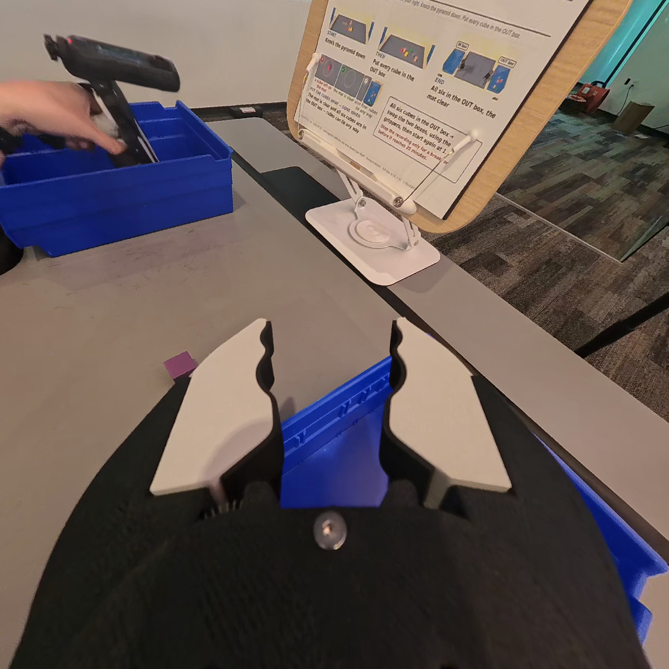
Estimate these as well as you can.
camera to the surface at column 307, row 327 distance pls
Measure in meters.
0.377

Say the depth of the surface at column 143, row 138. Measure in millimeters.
438

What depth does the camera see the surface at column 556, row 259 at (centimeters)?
192.1

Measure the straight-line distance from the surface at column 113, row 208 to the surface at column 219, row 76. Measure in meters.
2.956

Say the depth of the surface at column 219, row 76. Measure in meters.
2.407

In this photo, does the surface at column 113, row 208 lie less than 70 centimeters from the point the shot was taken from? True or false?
True

